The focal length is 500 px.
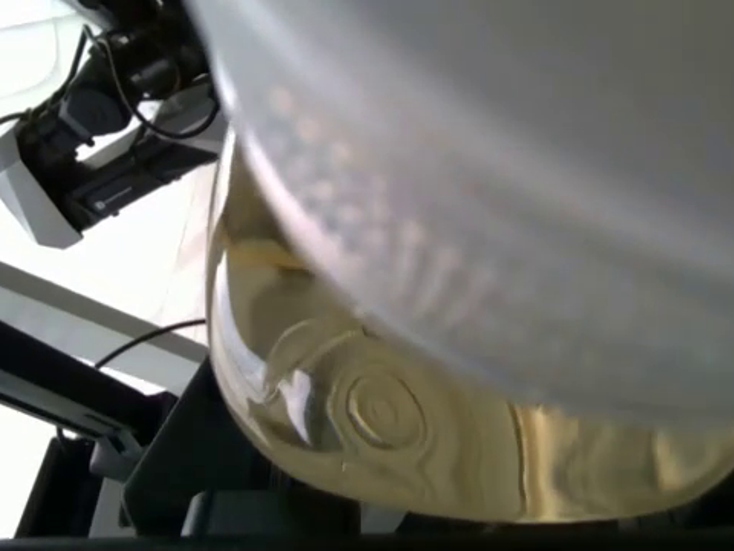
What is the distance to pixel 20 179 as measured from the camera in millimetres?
519

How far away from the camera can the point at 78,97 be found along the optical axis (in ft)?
1.567

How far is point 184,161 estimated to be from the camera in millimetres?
535

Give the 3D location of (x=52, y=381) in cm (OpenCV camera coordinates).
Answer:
(-17.6, 6.0, 28.7)

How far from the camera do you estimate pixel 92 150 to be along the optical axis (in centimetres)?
53.4

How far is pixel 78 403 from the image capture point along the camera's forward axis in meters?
0.302

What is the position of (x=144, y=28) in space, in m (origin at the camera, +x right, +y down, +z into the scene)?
(-0.202, -0.225, 0.460)

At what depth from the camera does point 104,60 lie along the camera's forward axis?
1.518ft

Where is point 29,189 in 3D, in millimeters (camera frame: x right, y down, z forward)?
(-348, -89, 527)

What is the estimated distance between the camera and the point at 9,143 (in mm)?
507

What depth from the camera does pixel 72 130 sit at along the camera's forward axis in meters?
0.500

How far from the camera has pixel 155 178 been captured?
0.547 m
